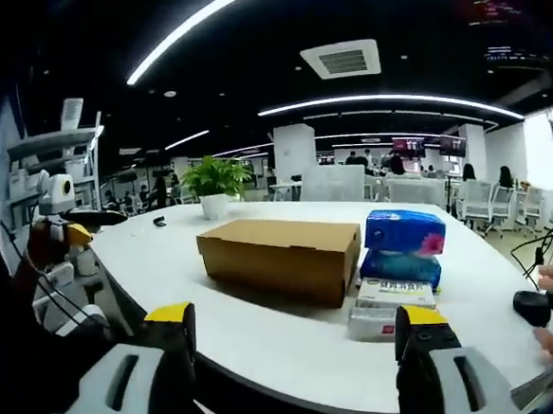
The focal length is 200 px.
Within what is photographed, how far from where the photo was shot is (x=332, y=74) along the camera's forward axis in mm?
2605

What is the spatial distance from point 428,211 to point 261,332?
976 mm

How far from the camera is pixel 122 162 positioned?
451.4 centimetres

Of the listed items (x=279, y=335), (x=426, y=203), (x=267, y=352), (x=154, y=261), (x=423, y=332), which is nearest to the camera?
(x=423, y=332)

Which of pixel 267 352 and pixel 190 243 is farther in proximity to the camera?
pixel 190 243

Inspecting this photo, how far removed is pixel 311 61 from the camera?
2255 mm

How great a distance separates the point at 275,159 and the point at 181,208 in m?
4.414

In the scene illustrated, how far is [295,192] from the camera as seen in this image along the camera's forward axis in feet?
14.107

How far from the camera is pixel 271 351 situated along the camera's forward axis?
0.192m

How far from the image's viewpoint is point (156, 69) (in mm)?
2016

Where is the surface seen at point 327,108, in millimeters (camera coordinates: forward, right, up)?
(4575, 1278, 2552)

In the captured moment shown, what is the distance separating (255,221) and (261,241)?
140 mm

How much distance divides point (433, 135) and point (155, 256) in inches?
262.20

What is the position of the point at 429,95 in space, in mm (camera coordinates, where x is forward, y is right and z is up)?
(2784, 3150, 2442)

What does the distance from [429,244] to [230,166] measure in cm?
95.2

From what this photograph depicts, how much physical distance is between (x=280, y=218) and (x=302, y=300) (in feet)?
2.072

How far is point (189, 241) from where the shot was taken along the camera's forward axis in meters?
0.662

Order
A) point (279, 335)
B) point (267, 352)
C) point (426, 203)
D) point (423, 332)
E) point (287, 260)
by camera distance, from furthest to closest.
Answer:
point (426, 203)
point (287, 260)
point (279, 335)
point (267, 352)
point (423, 332)

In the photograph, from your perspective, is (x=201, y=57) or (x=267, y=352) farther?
(x=201, y=57)

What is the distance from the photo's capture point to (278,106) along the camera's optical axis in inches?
166.29

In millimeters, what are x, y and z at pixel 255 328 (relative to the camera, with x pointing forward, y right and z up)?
(238, -31, -166)

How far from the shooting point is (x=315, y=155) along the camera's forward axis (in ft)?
18.710

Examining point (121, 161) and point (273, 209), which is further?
point (121, 161)
